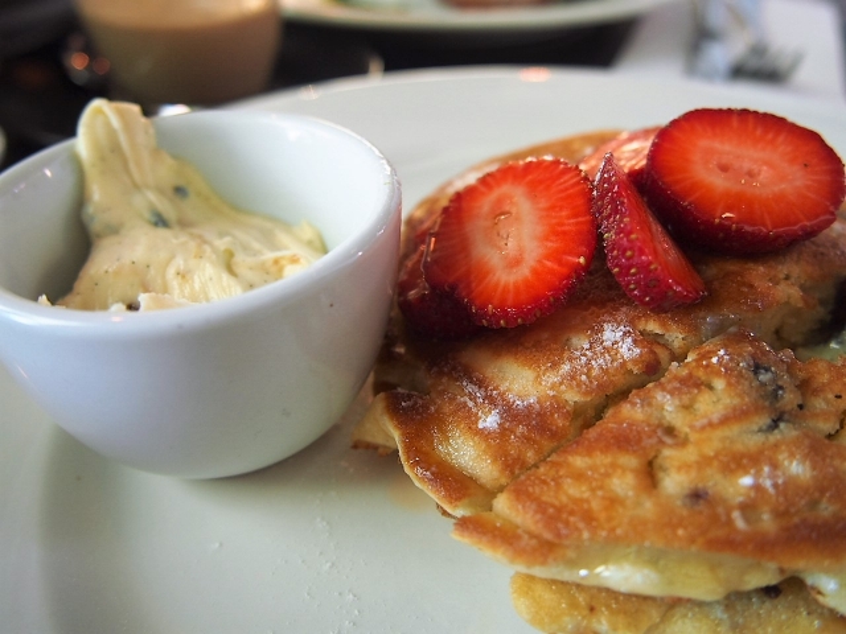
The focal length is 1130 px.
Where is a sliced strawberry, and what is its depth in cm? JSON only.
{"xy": [743, 180], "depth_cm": 19.3}
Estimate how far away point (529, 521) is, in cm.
16.6
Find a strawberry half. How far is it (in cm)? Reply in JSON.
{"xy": [514, 242], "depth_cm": 19.4}
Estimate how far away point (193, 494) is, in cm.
20.2
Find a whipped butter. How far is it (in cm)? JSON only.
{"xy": [167, 226], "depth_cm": 21.0}
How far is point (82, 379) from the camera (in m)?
0.17
